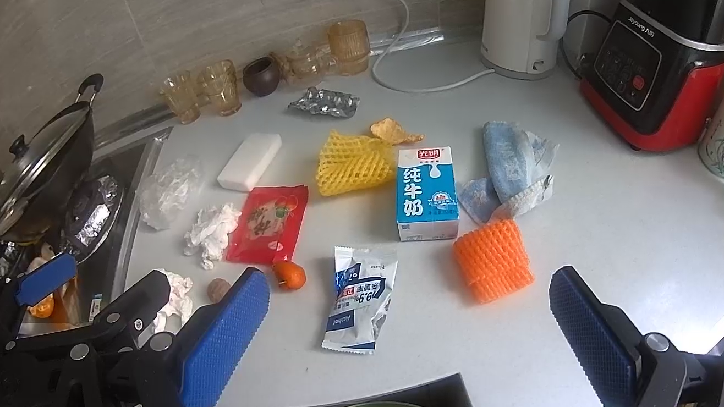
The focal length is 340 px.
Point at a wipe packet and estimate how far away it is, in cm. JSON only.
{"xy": [365, 273], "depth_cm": 32.7}
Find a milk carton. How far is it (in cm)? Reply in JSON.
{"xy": [426, 181], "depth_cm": 37.4}
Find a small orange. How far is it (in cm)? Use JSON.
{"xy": [291, 275], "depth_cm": 32.5}
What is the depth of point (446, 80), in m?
0.58
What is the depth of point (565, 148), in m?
0.45
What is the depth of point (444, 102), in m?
0.54
